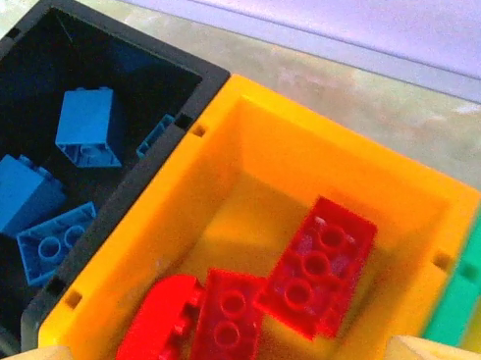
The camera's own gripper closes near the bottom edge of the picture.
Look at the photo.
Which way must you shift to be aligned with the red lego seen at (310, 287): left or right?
Right

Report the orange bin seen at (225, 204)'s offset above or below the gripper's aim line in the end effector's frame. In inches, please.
Down: 1.0 inches

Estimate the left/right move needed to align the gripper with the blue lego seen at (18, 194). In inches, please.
Left: 4.7 inches

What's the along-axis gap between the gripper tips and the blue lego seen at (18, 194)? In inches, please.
Around 5.2 inches

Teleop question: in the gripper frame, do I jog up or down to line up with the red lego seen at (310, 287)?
Down

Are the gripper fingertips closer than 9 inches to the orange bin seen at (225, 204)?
Yes

